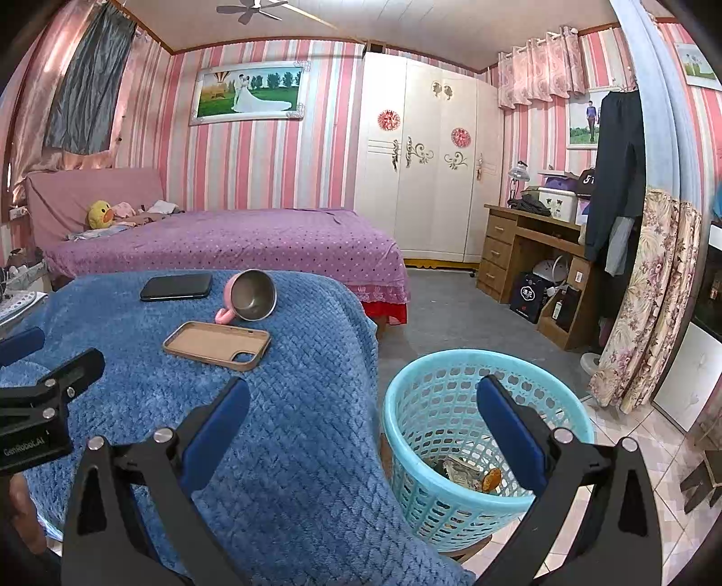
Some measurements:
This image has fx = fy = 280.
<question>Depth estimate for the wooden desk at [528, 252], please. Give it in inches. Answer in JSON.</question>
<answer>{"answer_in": 71.5}</answer>
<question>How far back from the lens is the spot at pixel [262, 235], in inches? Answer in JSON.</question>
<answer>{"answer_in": 44.7}</answer>
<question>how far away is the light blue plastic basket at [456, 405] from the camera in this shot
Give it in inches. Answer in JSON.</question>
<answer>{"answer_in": 15.0}</answer>
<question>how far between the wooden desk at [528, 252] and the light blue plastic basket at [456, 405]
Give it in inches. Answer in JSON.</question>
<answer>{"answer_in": 74.2}</answer>
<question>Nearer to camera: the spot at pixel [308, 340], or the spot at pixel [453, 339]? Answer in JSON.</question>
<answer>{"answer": "spot at pixel [308, 340]"}</answer>
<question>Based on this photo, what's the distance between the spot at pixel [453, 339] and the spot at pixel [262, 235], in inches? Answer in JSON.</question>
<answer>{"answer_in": 42.5}</answer>
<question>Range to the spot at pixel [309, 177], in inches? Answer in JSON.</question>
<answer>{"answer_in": 109.8}</answer>
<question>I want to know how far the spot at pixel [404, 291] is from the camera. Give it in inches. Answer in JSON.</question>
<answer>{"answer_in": 46.9}</answer>
